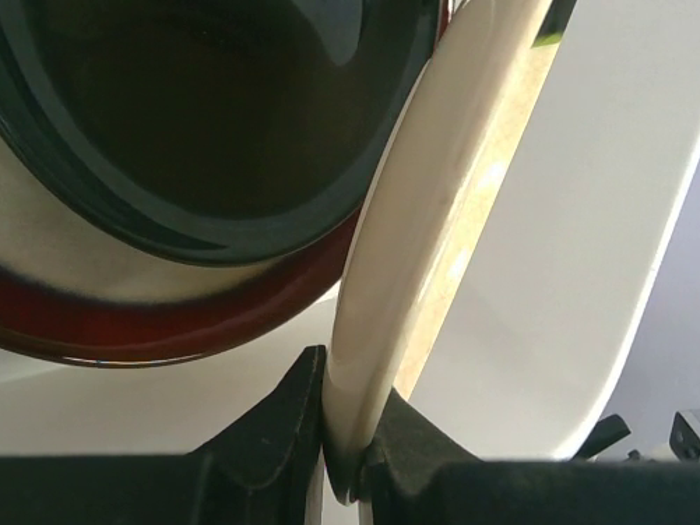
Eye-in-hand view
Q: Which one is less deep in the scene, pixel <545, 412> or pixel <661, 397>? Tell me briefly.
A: Pixel <545, 412> is closest.
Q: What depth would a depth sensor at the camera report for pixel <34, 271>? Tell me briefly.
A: That's 13.7 centimetres.
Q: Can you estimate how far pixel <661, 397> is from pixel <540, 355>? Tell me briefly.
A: Around 57.8 centimetres.
